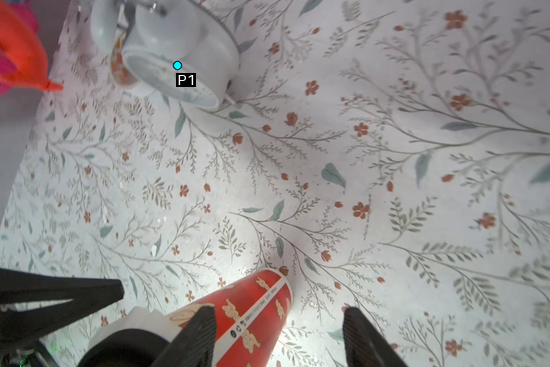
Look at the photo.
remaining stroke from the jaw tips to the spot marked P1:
16.5 cm
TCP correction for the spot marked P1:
9.4 cm to the left / 9.6 cm up
